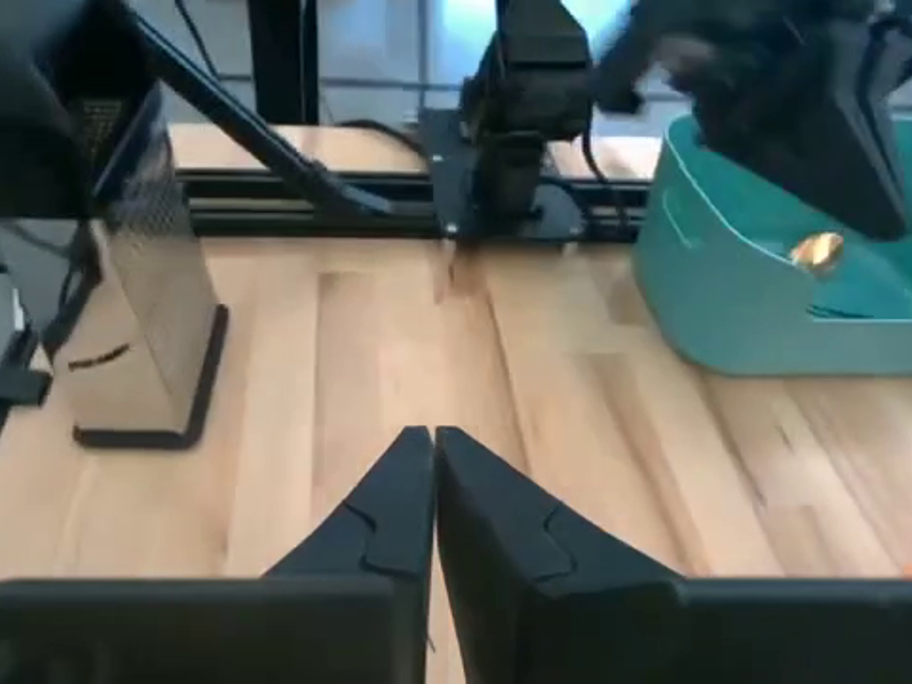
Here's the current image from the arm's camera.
**Question:** How far do I need to slide sideways to line up with the teal bin seen at (798, 310) in m? A rough figure will do.
**Answer:** right by 0.25 meters

**Question:** Moving forward 0.5 meters along where it's aimed, does the hand stay short of the teal bin seen at (798, 310)?
**Answer:** no

